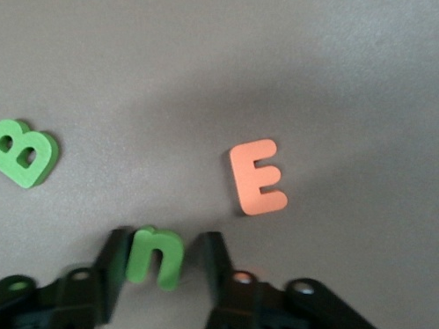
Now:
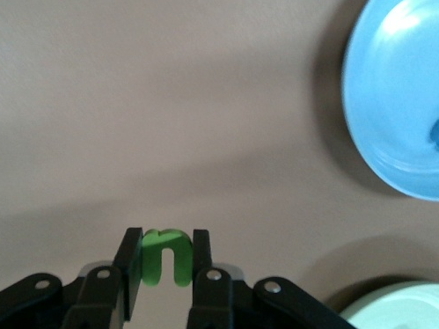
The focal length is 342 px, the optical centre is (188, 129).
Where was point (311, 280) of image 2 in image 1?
out of view
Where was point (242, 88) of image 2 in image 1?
out of view
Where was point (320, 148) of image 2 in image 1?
out of view
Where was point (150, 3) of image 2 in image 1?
out of view
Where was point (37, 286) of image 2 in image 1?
on the gripper
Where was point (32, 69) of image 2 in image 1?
out of view
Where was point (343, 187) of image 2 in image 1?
out of view
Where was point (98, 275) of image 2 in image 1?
on the gripper
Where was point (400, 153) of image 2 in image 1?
out of view
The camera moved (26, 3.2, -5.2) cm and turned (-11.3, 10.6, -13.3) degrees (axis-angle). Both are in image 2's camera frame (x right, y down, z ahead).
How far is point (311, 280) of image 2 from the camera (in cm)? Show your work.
Match in image 1: out of view, so can't triangulate
Depth ≈ 29.9 cm
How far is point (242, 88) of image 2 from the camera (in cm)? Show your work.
Match in image 1: out of view, so can't triangulate
Depth ≈ 26.0 cm
